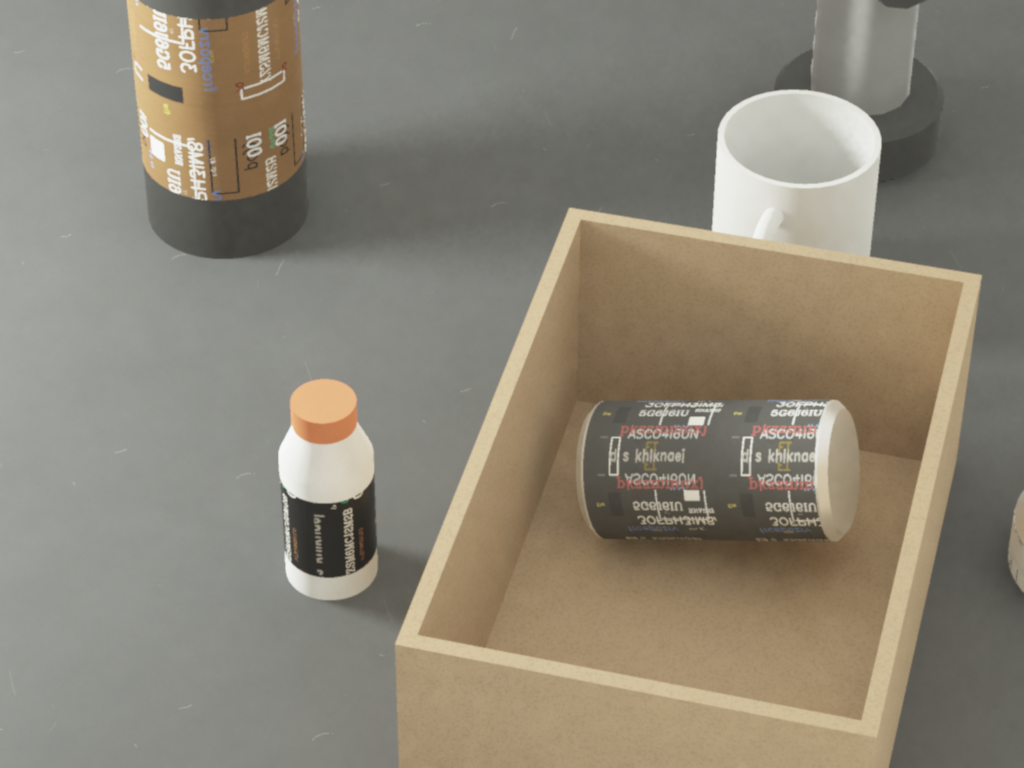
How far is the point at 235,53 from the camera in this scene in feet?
5.015

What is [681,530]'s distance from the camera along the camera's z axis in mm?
1408

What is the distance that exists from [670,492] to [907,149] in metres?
0.345

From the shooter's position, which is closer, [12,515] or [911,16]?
[12,515]

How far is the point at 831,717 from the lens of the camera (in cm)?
120.8

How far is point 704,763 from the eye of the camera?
1.236 meters

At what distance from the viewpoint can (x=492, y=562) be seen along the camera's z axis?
4.519ft

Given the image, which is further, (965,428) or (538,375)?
(965,428)

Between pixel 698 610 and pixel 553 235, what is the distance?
29.3cm

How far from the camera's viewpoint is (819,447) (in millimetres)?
1371

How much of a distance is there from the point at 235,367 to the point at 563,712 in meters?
0.379

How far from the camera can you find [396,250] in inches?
63.81

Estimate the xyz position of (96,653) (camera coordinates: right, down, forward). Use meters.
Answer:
(-0.193, 0.125, 1.398)

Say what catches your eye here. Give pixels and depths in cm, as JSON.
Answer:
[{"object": "can", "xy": [719, 470], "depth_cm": 138.6}]

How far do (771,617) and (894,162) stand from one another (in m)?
0.347

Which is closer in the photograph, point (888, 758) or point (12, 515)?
point (888, 758)

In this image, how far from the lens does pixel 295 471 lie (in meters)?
1.377

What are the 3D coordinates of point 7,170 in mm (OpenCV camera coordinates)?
(-280, -119, 1673)
